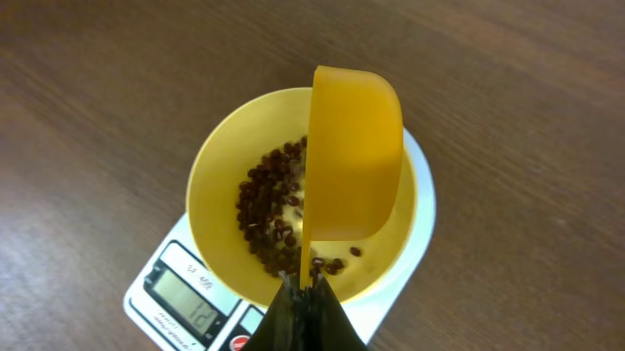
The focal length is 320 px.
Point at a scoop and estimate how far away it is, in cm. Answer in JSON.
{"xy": [354, 149], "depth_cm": 10.2}
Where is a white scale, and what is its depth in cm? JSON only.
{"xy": [189, 313], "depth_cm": 21.3}
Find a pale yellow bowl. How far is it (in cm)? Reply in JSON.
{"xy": [268, 123], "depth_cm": 19.8}
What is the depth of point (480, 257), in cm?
22.3
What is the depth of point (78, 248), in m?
0.256
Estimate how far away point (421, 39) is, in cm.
28.7
